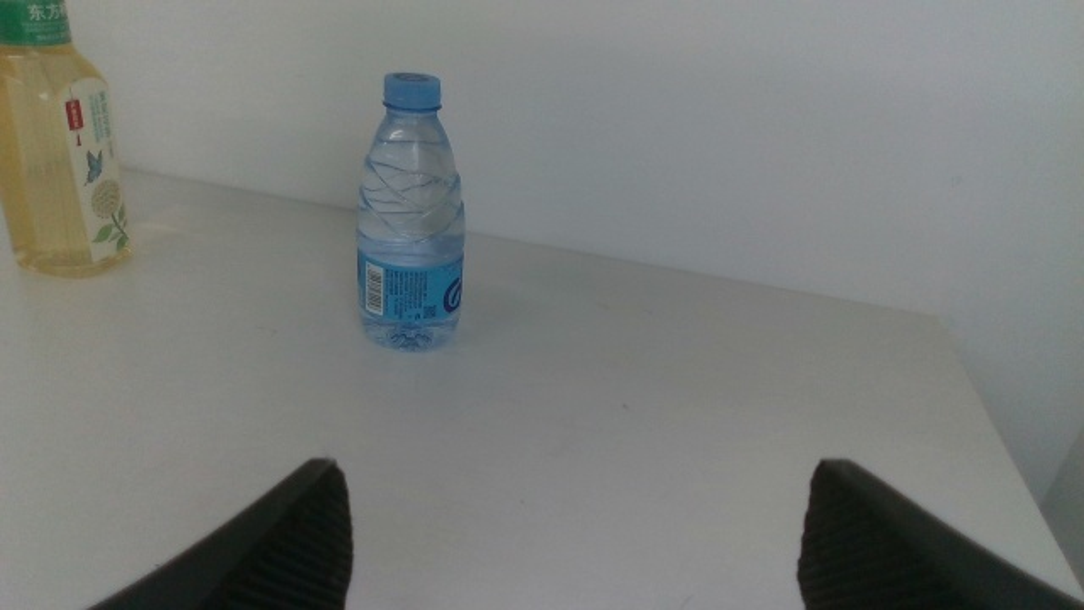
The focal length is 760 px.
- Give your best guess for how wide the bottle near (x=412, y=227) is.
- 0.060 metres, roughly.
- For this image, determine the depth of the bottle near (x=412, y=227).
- About 0.441 metres from the camera.
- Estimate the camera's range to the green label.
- Its depth is about 0.442 metres.
